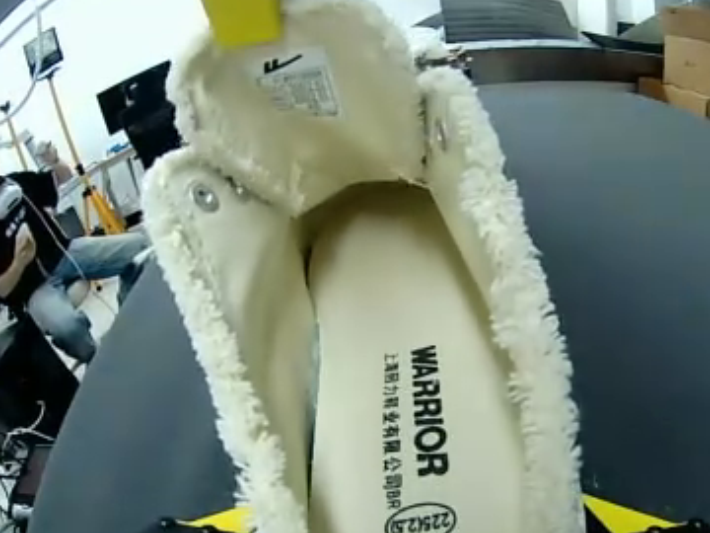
(1) Tell me the distance from the viewpoint to the spot at 584,64.
[A] 2.661 m
[B] 0.506 m
[C] 1.530 m
[D] 0.879 m
Solution: [C]
(2) how far away is the spot at 188,350 from the spot at 310,393
[A] 0.118 m
[B] 0.063 m
Solution: [A]
(3) Could you check if the spot at 188,350 is closer to the camera than 0.4 m?
[A] No
[B] Yes
Solution: [B]
(4) Quick sanity check: the spot at 383,111 more than 0.16 m out from the camera?
[A] Yes
[B] No
Solution: [B]
(5) Tell me which of the spot at 598,306 and the spot at 247,445 sits nearer to the lens.
[A] the spot at 598,306
[B] the spot at 247,445
Solution: [B]
